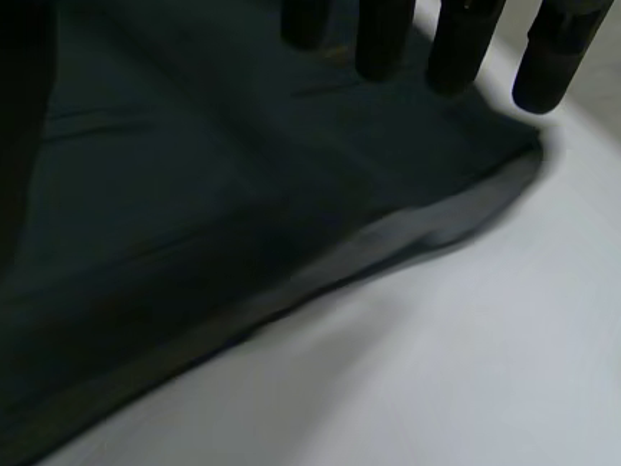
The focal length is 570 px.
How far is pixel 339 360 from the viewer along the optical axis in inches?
9.89

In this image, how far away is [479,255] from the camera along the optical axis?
0.361m

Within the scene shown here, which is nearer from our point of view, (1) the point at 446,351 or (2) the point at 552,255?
(1) the point at 446,351

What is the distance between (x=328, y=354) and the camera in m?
0.250

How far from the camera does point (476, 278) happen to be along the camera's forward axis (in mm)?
344

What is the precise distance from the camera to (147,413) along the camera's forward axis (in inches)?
7.71

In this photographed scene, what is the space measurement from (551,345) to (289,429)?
0.189 metres

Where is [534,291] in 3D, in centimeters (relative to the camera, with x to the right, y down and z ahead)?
(14.2, 3.7, 36.4)

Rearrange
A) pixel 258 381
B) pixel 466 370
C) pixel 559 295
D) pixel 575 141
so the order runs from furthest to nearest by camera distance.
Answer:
pixel 575 141
pixel 559 295
pixel 466 370
pixel 258 381

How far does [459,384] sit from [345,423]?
0.074 metres

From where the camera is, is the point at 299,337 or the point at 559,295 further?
the point at 559,295

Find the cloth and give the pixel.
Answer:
(191, 207)

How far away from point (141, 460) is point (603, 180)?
535 millimetres

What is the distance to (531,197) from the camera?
45.7 centimetres

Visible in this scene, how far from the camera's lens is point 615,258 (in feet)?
1.508

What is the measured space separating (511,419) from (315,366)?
10.7cm

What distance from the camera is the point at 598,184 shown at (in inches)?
22.08

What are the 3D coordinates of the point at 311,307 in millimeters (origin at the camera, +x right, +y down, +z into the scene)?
(0, 35, 264)
